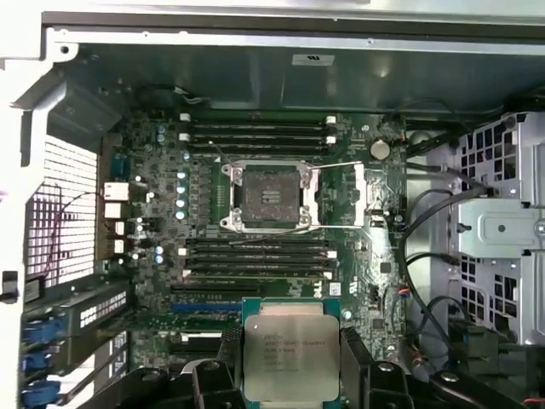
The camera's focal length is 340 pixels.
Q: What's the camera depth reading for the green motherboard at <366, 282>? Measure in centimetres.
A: 35.1 centimetres.
